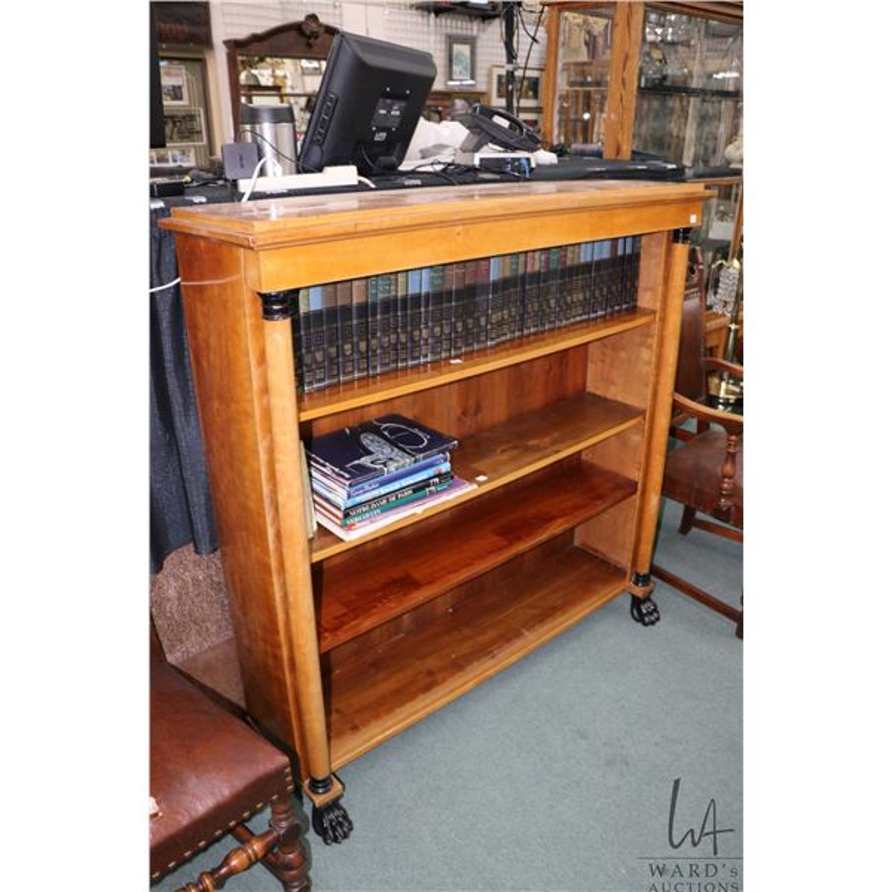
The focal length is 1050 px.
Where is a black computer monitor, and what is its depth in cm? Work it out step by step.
Position in the image: (367, 104)
Opposite edges: (320, 170), (403, 46)
Apparent span = √((403 - 320)² + (170 - 46)²) = 149 px
True span ≈ 36.0 cm
Distance = focal length × true span / apparent span = 1050 × 36.0 / 149 = 253.7 cm
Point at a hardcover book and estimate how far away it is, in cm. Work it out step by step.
Position in the image: (375, 448)
Opposite edges: (309, 458), (452, 437)
Apparent span = √((452 - 309)² + (458 - 437)²) = 145 px
True span ≈ 34.3 cm
Distance = focal length × true span / apparent span = 1050 × 34.3 / 145 = 248.4 cm
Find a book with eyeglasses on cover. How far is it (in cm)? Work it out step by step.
Position in the image: (379, 473)
Opposite edges: (312, 489), (455, 446)
Apparent span = √((455 - 312)² + (489 - 446)²) = 149 px
True span ≈ 34.6 cm
Distance = focal length × true span / apparent span = 1050 × 34.6 / 149 = 243.8 cm
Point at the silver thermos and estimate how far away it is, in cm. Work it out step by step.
Position in the image: (271, 137)
Opposite edges: (256, 106), (289, 174)
Apparent span = √((289 - 256)² + (174 - 106)²) = 76 px
True span ≈ 18.0 cm
Distance = focal length × true span / apparent span = 1050 × 18.0 / 76 = 248.7 cm
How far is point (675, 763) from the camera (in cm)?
265.1
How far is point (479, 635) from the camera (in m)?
2.95
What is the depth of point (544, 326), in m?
2.68
